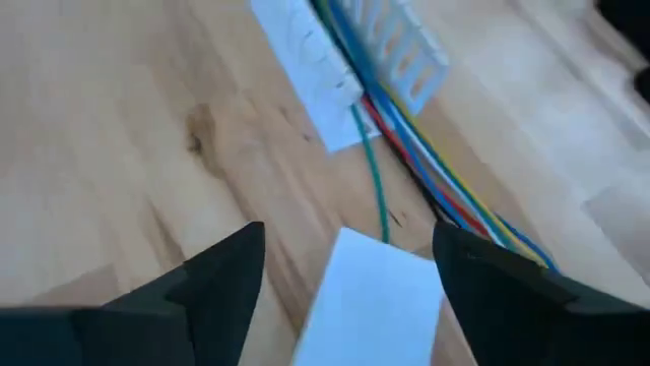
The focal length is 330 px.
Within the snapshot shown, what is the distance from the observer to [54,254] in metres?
0.123

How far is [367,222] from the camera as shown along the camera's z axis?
147 millimetres

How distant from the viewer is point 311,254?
0.446 feet

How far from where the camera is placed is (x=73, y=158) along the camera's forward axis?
0.140 m

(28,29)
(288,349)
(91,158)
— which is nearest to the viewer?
(288,349)

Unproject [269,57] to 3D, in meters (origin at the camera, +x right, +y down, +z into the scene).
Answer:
(-0.031, -0.069, 0.179)

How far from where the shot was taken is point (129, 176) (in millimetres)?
140

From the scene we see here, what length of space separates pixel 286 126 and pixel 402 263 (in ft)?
0.274

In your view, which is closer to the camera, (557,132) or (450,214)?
(450,214)

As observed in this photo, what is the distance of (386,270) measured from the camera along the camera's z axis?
5.30 inches

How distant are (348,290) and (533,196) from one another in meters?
0.109

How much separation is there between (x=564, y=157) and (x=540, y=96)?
0.042 meters

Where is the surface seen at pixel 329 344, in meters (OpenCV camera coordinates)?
(0.001, 0.059, 0.121)

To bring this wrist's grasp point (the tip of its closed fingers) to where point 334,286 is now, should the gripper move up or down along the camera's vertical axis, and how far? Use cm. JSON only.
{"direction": "down", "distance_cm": 2.2}

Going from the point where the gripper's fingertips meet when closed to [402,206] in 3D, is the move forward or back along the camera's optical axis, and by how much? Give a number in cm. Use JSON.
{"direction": "forward", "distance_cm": 4.3}

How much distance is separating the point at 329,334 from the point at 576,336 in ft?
0.278

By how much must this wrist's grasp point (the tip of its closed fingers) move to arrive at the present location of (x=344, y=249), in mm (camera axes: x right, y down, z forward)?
(-3, 9, 28)

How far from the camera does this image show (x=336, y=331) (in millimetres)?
123

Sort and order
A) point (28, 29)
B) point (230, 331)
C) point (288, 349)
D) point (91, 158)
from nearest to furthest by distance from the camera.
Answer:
1. point (230, 331)
2. point (288, 349)
3. point (91, 158)
4. point (28, 29)

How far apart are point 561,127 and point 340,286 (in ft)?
0.529

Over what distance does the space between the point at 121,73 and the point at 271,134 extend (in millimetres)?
82

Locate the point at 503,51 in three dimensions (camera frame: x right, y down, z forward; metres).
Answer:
(0.114, -0.086, 0.211)

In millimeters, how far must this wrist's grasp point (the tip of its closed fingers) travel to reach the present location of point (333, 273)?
31

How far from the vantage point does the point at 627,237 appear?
0.164m

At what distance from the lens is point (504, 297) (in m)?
0.073

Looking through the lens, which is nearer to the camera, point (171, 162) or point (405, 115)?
point (171, 162)
